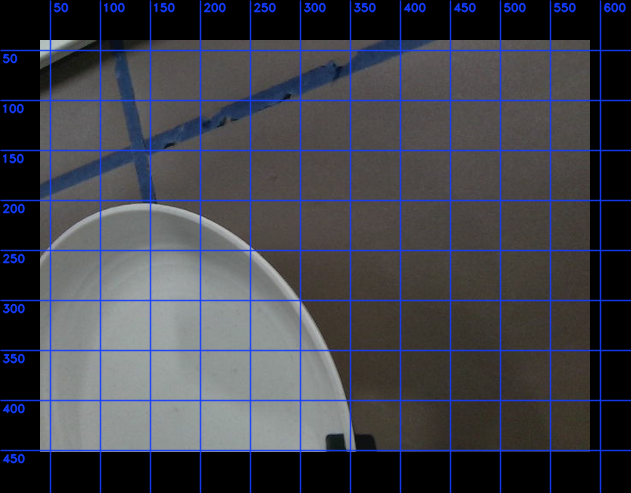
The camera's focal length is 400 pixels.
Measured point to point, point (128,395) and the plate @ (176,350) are 1.7 in apart.
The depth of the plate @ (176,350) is 8.1 in.
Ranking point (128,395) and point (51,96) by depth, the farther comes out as point (51,96).
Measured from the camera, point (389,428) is 7.4 in away.
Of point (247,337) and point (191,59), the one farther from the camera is point (191,59).
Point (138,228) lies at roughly 7.6 in from the camera.
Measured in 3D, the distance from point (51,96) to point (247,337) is 8.2 in.
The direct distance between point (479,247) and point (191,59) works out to 7.3 in.
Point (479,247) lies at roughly 6.9 in from the camera.
